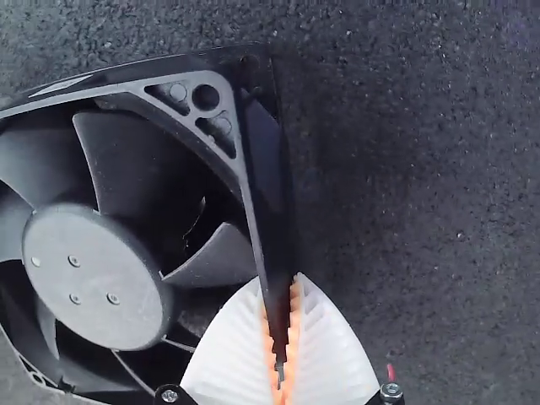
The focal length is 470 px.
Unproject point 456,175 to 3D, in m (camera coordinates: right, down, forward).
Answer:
(0.046, -0.010, 0.112)

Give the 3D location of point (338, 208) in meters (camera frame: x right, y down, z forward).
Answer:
(0.016, -0.001, 0.122)

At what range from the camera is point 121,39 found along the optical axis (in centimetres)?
10.9

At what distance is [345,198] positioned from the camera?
0.12 m

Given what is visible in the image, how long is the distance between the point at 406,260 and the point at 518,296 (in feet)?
0.14

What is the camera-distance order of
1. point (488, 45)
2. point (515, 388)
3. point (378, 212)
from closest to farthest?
1. point (488, 45)
2. point (378, 212)
3. point (515, 388)

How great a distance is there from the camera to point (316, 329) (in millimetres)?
121

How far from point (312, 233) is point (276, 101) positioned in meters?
0.04

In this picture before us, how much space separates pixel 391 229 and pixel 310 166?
2.8cm

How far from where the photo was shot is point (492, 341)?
0.441ft

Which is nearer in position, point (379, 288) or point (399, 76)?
point (399, 76)

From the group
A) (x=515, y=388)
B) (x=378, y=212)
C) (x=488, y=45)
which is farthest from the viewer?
(x=515, y=388)

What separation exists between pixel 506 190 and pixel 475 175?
1.1cm

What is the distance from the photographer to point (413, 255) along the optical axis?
0.12 m

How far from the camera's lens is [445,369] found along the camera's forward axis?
0.469 ft

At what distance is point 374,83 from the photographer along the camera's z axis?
10.5 cm

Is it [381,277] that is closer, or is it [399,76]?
[399,76]

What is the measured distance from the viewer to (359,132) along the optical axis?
0.365ft

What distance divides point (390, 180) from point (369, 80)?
0.03 metres

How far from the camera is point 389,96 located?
10.6cm

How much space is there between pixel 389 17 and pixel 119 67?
6.9cm

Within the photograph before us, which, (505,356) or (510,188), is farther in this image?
(505,356)

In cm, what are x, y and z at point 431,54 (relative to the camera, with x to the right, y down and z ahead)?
(3.7, -3.8, 9.9)
